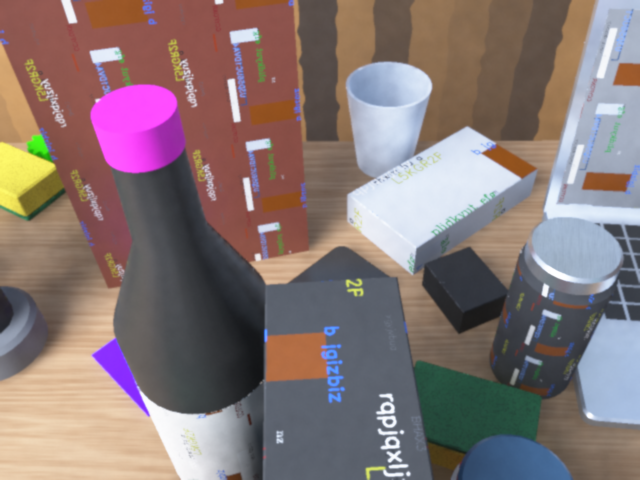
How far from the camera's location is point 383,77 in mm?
635

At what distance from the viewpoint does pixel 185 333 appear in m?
0.268

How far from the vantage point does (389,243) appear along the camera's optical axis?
0.561 meters

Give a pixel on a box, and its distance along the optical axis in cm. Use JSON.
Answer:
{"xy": [440, 198], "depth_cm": 57.1}

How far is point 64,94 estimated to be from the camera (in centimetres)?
41.6

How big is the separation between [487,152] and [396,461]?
45.7 cm

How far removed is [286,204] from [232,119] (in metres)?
0.100

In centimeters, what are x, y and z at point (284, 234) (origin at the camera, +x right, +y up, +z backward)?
(-3.2, 0.5, -55.7)

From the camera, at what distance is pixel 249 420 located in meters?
0.324

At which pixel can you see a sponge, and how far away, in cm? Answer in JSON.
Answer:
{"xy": [27, 183], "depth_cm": 60.7}

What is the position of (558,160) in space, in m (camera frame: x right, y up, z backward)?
(0.214, 0.071, -0.556)

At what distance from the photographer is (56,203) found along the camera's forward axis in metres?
0.637

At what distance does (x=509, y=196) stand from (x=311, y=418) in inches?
16.73

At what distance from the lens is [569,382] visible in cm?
46.5

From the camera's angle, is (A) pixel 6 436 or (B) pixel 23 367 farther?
(B) pixel 23 367

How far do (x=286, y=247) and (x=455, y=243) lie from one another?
156 millimetres

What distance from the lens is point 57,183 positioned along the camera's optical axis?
0.633 metres

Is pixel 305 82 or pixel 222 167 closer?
pixel 222 167

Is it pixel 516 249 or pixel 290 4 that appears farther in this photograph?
pixel 516 249
